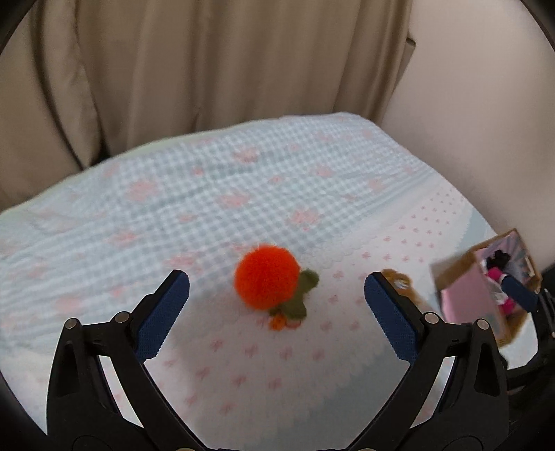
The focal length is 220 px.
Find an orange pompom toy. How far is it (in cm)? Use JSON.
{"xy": [266, 274], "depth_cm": 21.2}
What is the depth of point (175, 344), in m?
0.187
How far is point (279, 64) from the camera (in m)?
0.504
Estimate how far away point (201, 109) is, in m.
0.531
